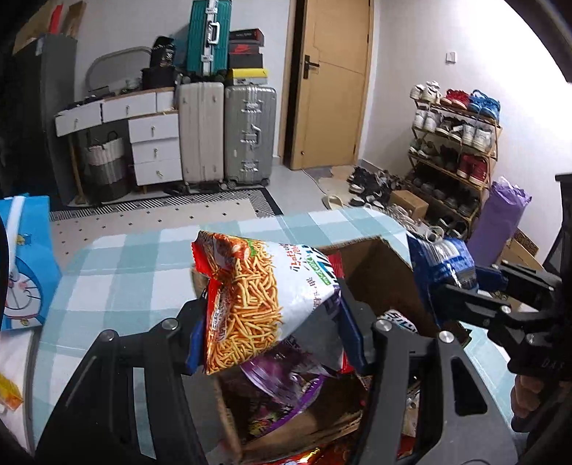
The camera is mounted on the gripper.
In the actual world, pixel (x=328, y=281) is how far from pixel (x=396, y=346)? Use metres. Format: JSON

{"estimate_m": 0.05}

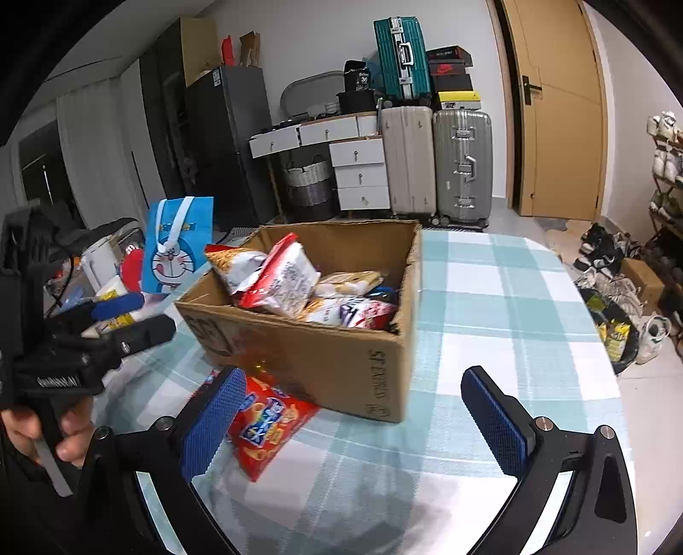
In the actual world, pixel (x=396, y=402) is how far from pixel (x=383, y=74)? Use metres. Format: JSON

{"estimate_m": 1.90}

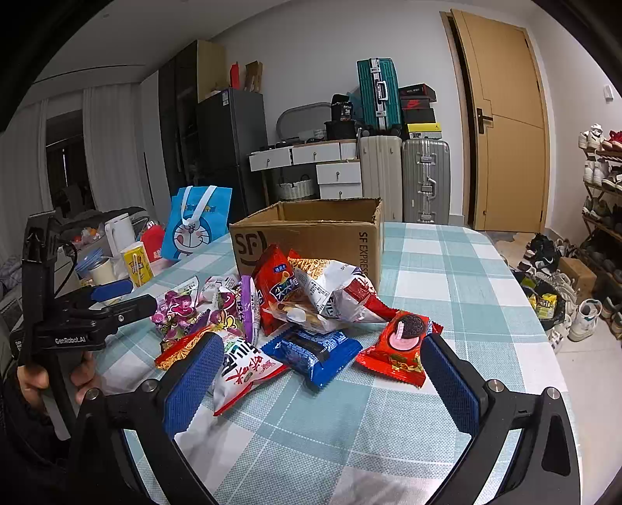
In the actual world, pixel (x=400, y=113) is how far from pixel (x=487, y=295)? Use metres. Format: JSON

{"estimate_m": 1.92}

